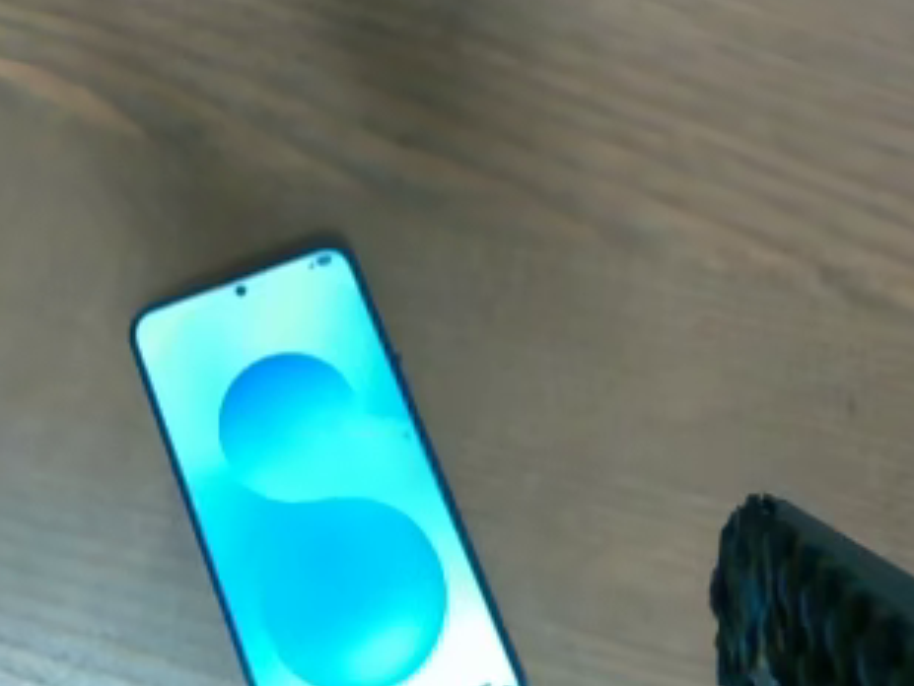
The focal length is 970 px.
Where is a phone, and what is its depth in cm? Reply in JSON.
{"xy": [329, 533], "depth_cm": 28.5}
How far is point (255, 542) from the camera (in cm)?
28.3
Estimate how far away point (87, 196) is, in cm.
31.5
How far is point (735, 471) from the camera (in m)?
0.314
